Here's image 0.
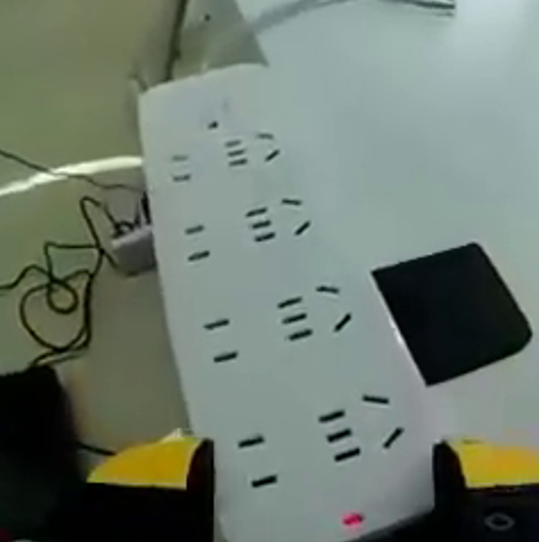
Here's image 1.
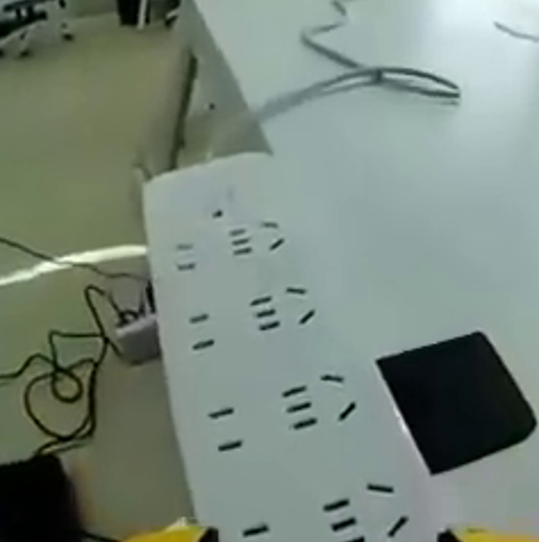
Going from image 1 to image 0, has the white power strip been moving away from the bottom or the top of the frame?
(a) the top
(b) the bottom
(b) the bottom

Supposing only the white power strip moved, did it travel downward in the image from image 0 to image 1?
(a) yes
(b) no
(a) yes

